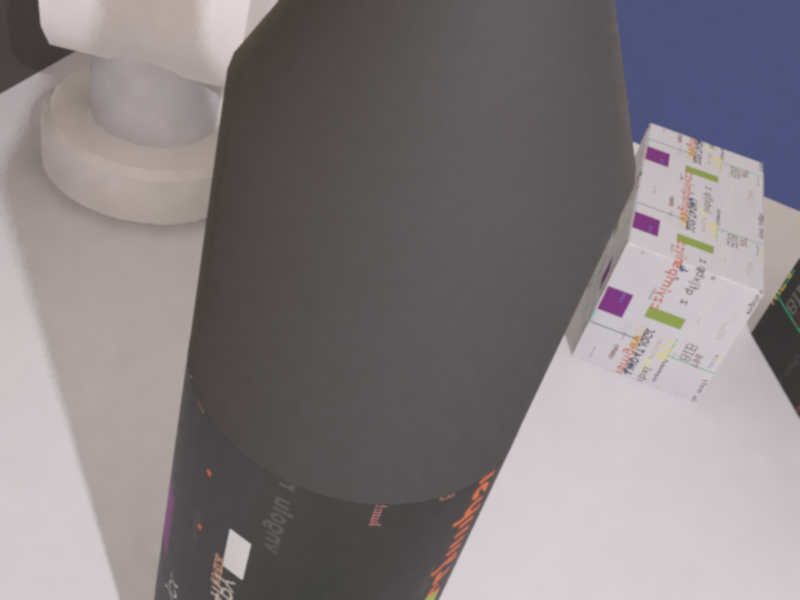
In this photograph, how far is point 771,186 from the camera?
245.5cm

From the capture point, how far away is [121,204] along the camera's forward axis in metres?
0.51

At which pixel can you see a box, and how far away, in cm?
[677, 266], 47.5 cm

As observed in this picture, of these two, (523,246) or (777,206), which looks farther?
(777,206)

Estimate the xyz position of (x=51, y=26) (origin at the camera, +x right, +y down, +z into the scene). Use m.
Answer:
(-0.163, -0.128, 0.467)

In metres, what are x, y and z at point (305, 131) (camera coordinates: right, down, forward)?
(-0.017, -0.030, 0.179)

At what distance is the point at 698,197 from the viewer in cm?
52.3

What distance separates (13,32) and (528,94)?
1.559 feet

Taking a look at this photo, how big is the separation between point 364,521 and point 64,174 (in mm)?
346

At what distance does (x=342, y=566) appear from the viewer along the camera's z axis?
0.795 feet

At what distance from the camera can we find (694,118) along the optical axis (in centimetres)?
263.6

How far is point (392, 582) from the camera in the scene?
252mm

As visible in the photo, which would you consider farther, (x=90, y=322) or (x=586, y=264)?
(x=90, y=322)

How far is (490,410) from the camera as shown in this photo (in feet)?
0.71

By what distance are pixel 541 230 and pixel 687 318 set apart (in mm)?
330

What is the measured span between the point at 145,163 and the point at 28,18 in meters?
0.14

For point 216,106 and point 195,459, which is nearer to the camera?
point 195,459

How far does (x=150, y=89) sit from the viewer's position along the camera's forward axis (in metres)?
0.49
